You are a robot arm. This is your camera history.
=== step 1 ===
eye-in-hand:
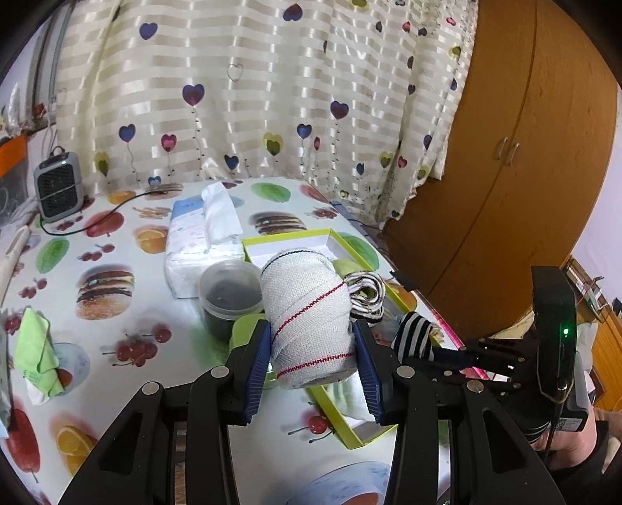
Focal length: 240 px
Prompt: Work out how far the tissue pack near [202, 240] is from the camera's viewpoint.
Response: approximately 23.4 cm

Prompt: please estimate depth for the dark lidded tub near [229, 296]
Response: approximately 20.7 cm

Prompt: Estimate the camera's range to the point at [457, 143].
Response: approximately 75.4 cm

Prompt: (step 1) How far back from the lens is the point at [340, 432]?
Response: approximately 17.3 cm

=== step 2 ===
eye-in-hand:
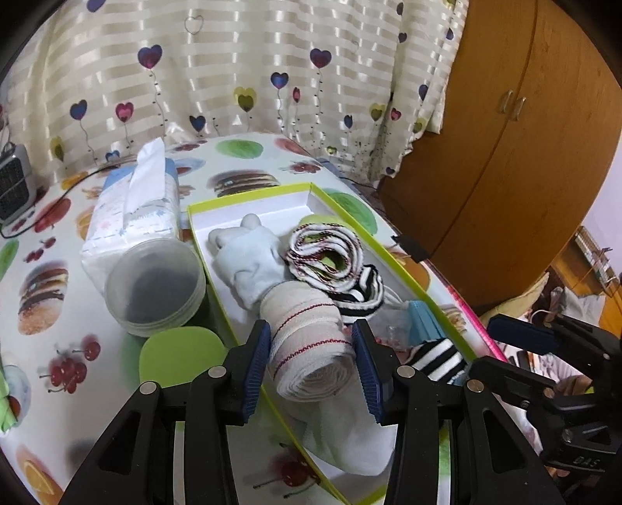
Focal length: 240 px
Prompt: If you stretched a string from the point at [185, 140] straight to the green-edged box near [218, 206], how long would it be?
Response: approximately 42.9 cm

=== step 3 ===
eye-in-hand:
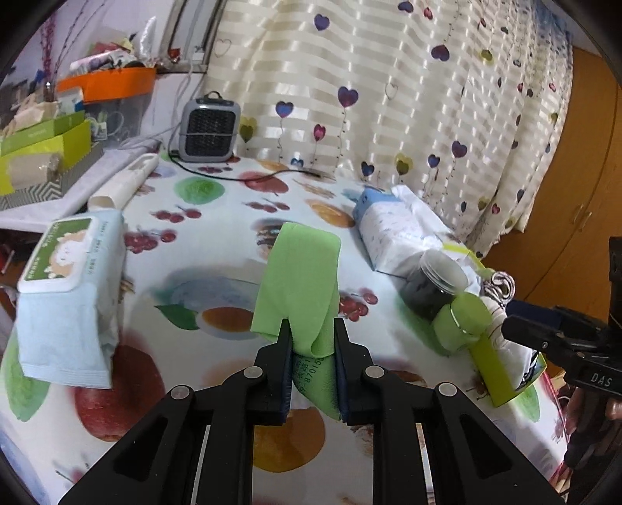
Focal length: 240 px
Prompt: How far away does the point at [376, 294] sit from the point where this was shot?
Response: approximately 27.3 cm

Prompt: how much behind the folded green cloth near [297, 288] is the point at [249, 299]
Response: approximately 9.5 cm

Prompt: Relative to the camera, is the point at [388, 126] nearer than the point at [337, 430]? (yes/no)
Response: no

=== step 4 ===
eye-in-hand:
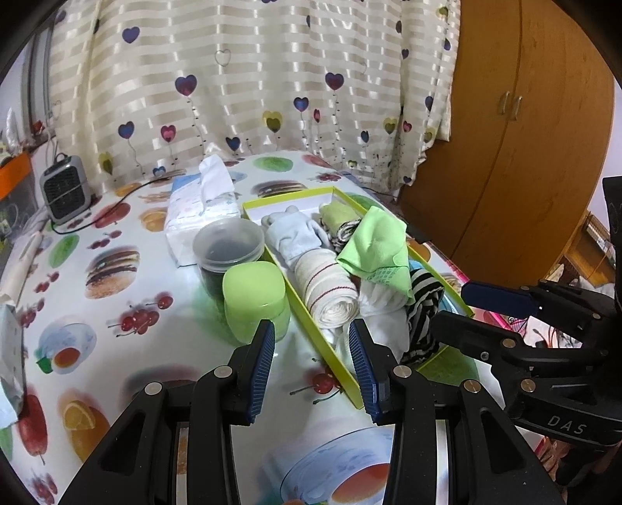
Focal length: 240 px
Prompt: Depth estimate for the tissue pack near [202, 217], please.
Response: approximately 22.9 cm

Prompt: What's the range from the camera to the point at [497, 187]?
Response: approximately 65.3 cm

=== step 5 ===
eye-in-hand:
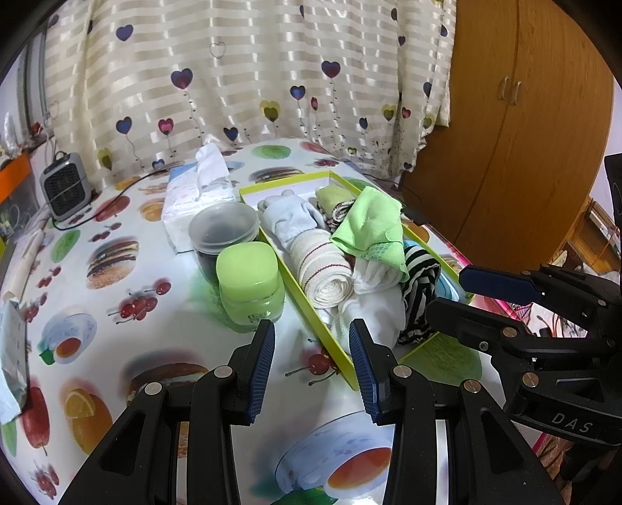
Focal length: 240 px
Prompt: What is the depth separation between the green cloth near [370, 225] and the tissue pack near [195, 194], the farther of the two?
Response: approximately 4.4 cm

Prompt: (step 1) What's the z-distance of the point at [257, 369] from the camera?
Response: approximately 8.3 cm

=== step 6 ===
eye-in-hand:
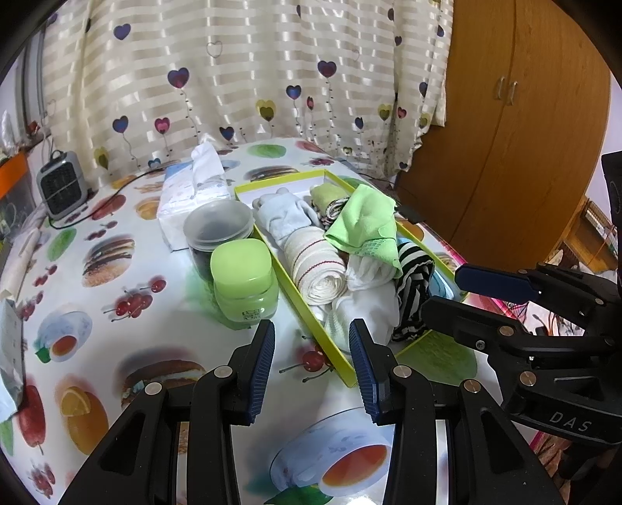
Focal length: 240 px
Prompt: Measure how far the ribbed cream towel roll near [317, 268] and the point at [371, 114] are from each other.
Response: approximately 84.1 cm

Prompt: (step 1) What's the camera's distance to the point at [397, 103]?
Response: approximately 70.1 cm

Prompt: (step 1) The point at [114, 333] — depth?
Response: approximately 18.9 cm

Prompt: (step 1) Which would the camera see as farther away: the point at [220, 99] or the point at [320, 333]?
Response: the point at [220, 99]

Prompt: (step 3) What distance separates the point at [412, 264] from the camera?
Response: approximately 29.2 cm

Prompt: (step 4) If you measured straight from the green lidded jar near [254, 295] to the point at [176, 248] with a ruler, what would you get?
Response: approximately 13.3 cm

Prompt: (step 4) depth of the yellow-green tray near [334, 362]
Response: approximately 17.6 cm

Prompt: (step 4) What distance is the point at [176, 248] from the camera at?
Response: approximately 23.5 cm

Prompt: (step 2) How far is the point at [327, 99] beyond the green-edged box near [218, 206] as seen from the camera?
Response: approximately 38.5 cm

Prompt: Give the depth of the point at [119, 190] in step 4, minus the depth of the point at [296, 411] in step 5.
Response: 24.8 cm

